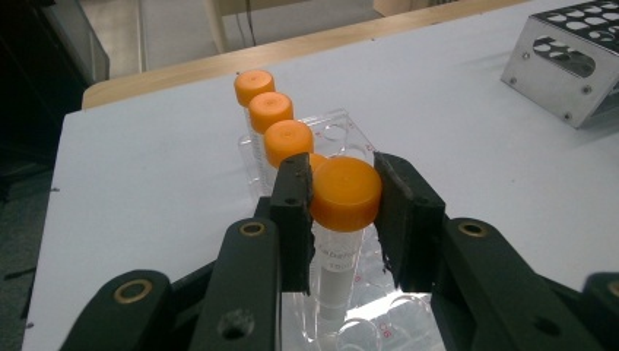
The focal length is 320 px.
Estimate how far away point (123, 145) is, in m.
0.32
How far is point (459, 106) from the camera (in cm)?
34.1
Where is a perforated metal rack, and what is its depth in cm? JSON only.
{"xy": [561, 69], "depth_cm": 30.5}
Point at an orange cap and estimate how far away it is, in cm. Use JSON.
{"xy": [346, 179], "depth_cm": 9.8}
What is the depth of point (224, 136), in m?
0.32
